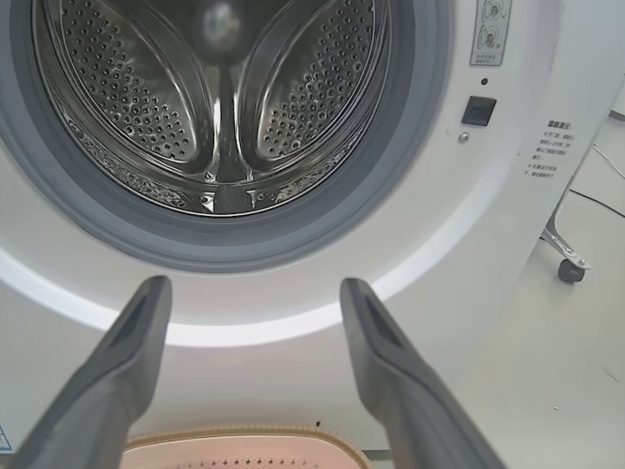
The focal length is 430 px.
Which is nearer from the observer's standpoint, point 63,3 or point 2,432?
point 63,3

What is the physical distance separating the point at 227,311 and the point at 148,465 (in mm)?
188

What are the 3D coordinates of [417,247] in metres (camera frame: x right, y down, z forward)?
(0.088, 0.012, 0.372)

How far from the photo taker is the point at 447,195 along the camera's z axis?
0.351 m

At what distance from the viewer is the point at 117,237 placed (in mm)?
339

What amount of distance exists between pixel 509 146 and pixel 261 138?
18.9 centimetres

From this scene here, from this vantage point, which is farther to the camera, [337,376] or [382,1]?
[337,376]

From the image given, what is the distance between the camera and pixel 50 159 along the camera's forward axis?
0.294 m

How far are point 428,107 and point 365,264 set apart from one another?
141 mm

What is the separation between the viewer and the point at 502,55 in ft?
0.975

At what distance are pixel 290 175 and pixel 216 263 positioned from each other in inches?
4.05

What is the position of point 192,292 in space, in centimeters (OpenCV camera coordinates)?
(-11.1, 5.5, 38.4)

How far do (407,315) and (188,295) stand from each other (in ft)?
0.689

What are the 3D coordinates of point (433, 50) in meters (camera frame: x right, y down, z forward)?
(0.079, -0.120, 0.289)

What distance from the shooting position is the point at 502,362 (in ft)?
2.903

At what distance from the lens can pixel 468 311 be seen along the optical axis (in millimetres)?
425

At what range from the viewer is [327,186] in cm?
33.9

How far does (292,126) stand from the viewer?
0.350 meters

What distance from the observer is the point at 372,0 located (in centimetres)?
28.6

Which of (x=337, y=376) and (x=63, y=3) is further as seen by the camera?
(x=337, y=376)

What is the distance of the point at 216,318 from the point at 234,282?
0.042 m
